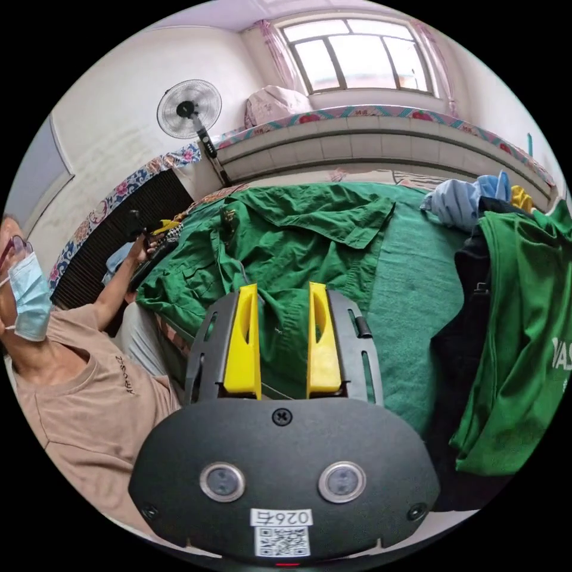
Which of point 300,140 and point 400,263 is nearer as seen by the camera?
point 400,263

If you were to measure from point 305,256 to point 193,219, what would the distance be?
0.976 metres

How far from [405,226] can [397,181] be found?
0.385 m

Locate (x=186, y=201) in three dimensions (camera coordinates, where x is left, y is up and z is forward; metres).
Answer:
(0.943, 0.828, 1.263)

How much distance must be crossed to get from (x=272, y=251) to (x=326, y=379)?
1.519 feet

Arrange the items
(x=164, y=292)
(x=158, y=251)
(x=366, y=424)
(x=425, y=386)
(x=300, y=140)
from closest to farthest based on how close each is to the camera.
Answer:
(x=366, y=424) → (x=425, y=386) → (x=164, y=292) → (x=158, y=251) → (x=300, y=140)

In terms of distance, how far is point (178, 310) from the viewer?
0.437 meters

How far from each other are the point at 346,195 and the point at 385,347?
49.1 cm

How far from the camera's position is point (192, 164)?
4.083ft

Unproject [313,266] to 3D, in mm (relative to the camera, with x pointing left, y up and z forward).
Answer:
(-65, 62, 422)

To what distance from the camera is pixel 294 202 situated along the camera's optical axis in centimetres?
57.0

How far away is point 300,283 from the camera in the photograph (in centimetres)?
40.9

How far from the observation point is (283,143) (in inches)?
45.23

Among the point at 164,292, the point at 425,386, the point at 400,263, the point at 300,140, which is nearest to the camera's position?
the point at 425,386

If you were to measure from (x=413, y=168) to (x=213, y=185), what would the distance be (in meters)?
1.976

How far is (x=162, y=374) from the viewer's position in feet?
1.646

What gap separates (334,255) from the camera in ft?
1.294

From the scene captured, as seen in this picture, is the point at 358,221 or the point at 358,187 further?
the point at 358,187

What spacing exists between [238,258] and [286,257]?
165mm

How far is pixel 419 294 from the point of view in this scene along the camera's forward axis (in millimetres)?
300

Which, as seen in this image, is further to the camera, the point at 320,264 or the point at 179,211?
the point at 179,211

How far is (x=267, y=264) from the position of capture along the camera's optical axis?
476 millimetres

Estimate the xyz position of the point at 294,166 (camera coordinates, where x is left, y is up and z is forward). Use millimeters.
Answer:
(-54, 1163, 1321)
